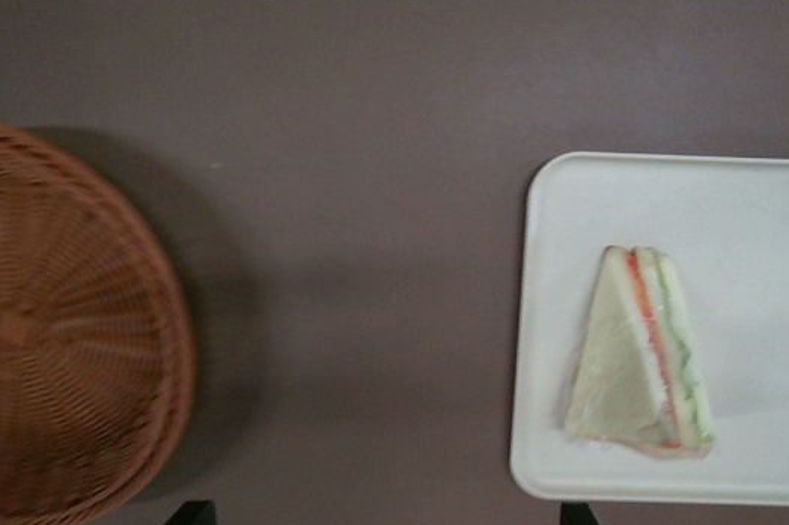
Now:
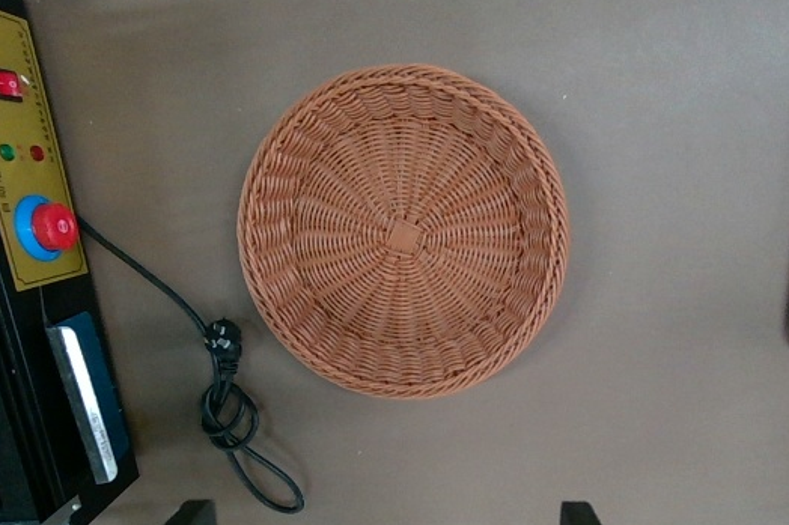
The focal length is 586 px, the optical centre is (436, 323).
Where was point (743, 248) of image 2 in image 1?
[450, 362]
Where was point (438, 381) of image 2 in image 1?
[52, 513]
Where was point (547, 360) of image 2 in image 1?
[220, 480]
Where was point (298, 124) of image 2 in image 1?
out of view
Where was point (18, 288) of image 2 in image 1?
out of view
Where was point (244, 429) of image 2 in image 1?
out of view
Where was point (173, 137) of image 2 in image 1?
out of view
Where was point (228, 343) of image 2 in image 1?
out of view
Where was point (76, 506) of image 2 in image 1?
out of view
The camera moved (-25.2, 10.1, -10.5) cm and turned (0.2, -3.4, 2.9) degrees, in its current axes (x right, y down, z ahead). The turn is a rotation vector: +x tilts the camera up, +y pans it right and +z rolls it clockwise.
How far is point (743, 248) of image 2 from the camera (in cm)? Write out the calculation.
Same point in image 1: (450, 362)
Lens distortion: small
Corrected for the turn = (450, 362) rotated by (-0.2, 3.4, -2.9) degrees = (487, 363)
Shift in x = 487 - 743 = -256 px
Pixels from centre = 487 - 436 = 51 px
Depth = (focal length * move right - pixels from centre * move ahead) / shift = (586 * (-25.2) - 51 * (-10.5)) / (-256) = (-14767.2 - (-535.5)) / (-256) = -14231.7 / (-256) = 55.6 cm
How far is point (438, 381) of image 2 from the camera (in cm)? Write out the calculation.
Same point in image 1: (52, 513)
Lens distortion: small
Corrected for the turn = (52, 513) rotated by (-0.2, 3.4, -2.9) degrees = (109, 526)
Shift in x = 109 - 438 = -329 px
Pixels from centre = 109 - 436 = -327 px
Depth = (focal length * move right - pixels from centre * move ahead) / shift = (586 * (-25.2) - (-327) * (-10.5)) / (-329) = (-14767.2 - 3433.5) / (-329) = -18200.7 / (-329) = 55.3 cm
